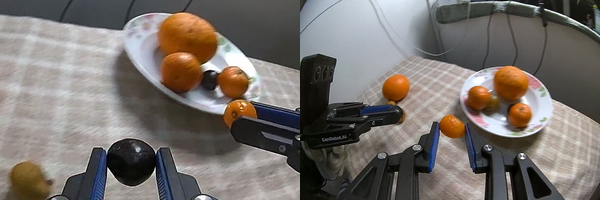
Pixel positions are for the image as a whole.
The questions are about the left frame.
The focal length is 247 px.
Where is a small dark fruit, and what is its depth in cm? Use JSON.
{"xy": [131, 161], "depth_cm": 11.2}
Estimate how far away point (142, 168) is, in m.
0.112
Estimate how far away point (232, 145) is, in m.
0.239
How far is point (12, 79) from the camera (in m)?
0.216
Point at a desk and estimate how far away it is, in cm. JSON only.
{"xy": [56, 74], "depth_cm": 23.9}
